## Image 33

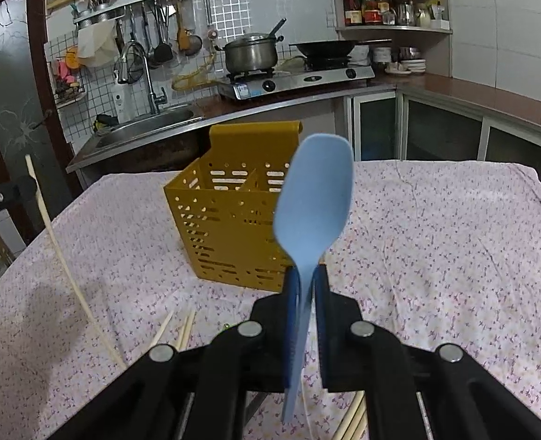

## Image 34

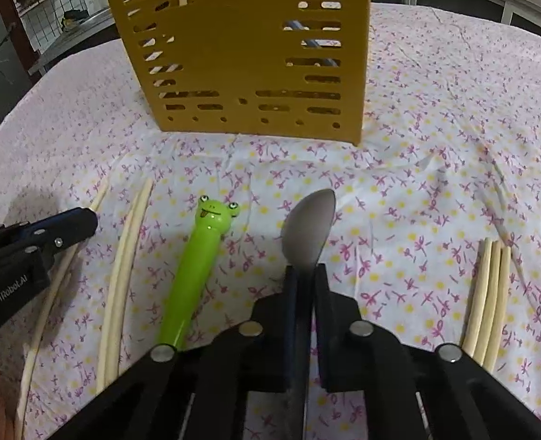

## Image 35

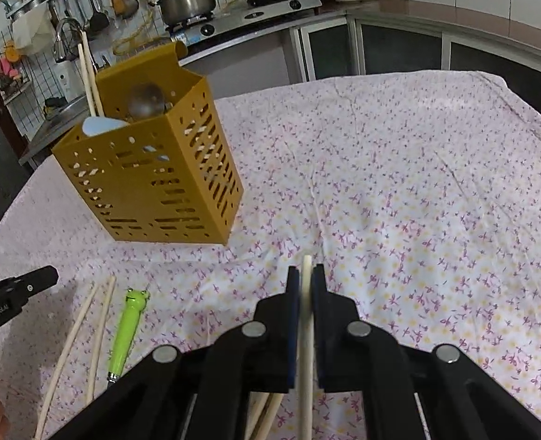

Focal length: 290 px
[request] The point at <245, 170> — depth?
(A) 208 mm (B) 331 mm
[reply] (B) 331 mm
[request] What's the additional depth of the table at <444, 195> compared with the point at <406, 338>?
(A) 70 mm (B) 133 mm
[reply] (A) 70 mm
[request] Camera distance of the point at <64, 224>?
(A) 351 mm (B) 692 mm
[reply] (A) 351 mm
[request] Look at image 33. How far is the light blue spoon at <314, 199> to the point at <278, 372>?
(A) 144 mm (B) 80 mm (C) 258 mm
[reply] (B) 80 mm
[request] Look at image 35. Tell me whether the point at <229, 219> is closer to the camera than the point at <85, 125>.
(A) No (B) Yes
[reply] (A) No
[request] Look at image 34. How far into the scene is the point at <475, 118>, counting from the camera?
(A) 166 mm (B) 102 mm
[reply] (A) 166 mm
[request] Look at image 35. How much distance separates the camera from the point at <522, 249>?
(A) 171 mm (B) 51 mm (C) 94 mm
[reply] (A) 171 mm
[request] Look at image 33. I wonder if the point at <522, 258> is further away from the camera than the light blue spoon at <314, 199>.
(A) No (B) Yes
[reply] (B) Yes
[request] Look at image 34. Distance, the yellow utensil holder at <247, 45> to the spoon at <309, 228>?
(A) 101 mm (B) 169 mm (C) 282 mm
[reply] (A) 101 mm
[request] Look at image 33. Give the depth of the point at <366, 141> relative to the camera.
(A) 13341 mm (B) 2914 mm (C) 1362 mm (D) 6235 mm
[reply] (C) 1362 mm
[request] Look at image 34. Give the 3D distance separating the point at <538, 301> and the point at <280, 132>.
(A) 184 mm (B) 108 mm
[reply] (A) 184 mm
